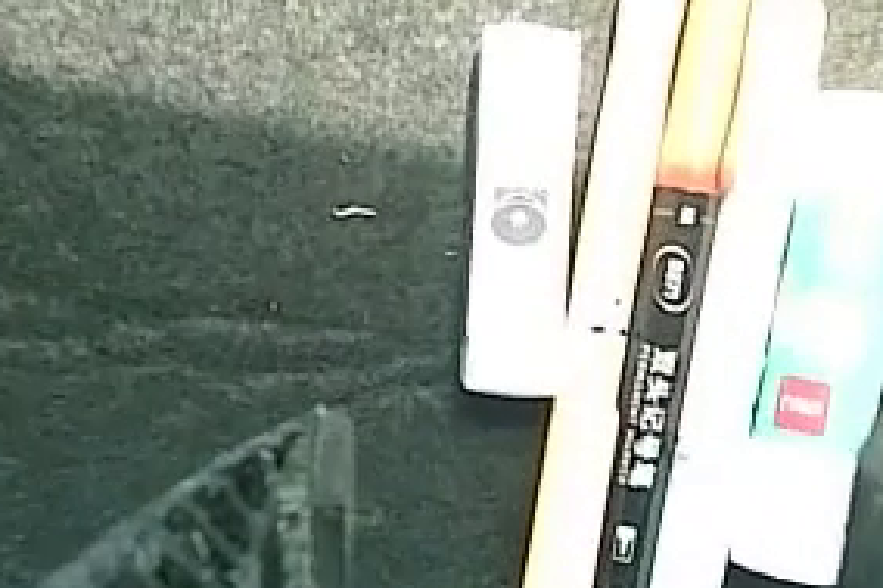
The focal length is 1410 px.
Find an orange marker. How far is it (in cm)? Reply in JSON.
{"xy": [670, 424], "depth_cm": 23.9}
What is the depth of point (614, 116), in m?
0.245
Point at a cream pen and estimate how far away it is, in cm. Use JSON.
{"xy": [614, 272], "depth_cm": 24.2}
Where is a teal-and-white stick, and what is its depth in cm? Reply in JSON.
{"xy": [837, 328], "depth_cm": 23.5}
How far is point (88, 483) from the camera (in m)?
0.244
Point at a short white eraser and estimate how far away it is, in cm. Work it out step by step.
Position in the image: (517, 253)
Endpoints: (512, 396), (529, 23)
Apparent size = sqrt((529 - 512)^2 + (396 - 23)^2) = 373 px
True size: about 6.4 cm
Distance from the camera = focal length * true size / apparent size = 1410 * 6.4 / 373 = 24.2 cm
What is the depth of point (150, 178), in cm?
24.7
